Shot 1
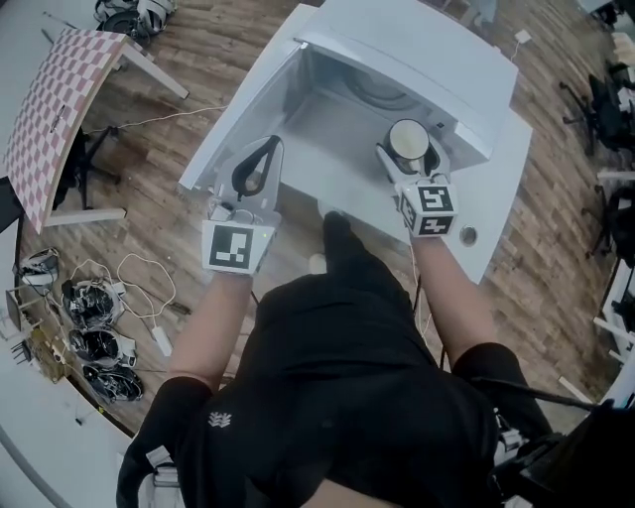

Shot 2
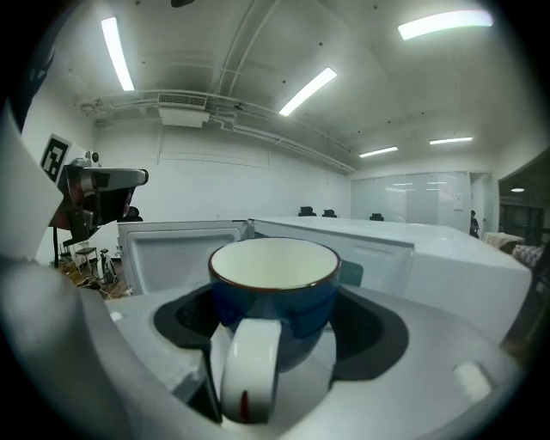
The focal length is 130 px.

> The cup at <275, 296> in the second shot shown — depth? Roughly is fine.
7 cm
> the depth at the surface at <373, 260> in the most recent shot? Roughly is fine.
11 cm
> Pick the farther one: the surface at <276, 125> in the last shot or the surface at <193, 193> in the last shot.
The surface at <276, 125> in the last shot
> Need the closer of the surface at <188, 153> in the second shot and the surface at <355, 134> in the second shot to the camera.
The surface at <188, 153> in the second shot
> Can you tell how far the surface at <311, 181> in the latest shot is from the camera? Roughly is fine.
432 cm
